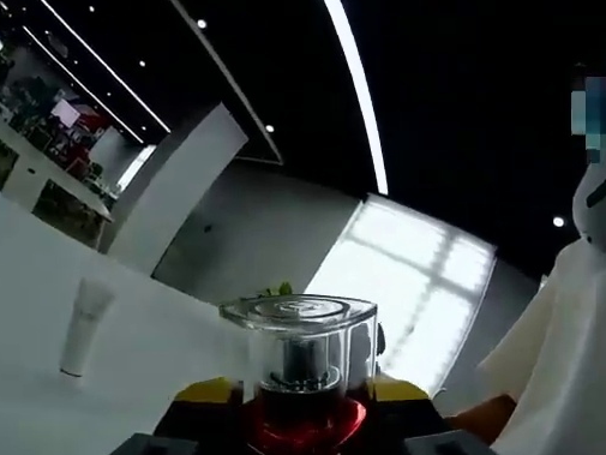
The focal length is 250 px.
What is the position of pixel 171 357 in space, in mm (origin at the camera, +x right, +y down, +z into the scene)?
(-344, 325, 528)

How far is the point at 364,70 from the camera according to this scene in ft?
4.68

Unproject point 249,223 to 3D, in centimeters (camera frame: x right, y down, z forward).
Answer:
(-70.1, -5.3, 325.9)

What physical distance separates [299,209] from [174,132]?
184.6cm

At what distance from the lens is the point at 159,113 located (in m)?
3.80

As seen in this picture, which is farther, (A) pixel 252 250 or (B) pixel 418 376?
(A) pixel 252 250

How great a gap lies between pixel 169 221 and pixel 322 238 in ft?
5.84

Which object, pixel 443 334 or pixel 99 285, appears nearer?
pixel 99 285

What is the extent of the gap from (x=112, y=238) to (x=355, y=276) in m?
2.68

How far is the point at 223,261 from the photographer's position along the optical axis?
121.11 inches

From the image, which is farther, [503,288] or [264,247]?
[264,247]

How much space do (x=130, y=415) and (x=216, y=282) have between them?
9.377 ft

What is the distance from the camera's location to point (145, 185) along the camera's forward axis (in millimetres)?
2326

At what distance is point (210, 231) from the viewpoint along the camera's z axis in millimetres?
3366

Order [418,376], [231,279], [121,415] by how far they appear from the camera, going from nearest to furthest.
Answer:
[121,415] → [418,376] → [231,279]

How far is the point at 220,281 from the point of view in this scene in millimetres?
2954

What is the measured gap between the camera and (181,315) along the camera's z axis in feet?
2.96

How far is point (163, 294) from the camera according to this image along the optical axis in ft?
3.22

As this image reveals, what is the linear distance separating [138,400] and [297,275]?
2.49 meters

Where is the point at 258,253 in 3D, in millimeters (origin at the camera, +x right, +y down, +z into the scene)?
(-533, 314, 3005)

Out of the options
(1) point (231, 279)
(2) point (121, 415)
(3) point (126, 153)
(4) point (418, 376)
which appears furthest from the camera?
(3) point (126, 153)

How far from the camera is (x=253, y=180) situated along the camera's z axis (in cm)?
363.7

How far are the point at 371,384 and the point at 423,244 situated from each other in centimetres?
277.7
